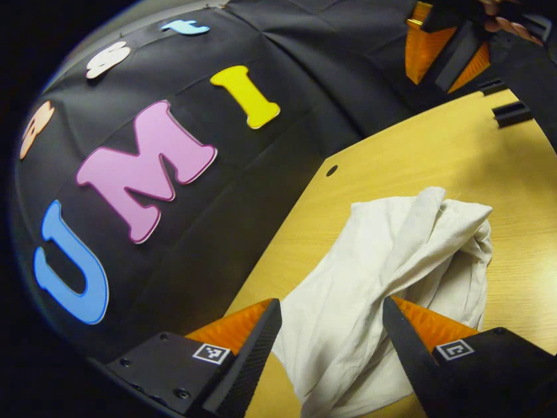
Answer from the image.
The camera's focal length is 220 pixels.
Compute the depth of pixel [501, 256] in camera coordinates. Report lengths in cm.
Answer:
12.1cm
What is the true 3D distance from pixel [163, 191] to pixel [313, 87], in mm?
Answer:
782mm
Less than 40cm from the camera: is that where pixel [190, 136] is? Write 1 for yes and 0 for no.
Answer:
0
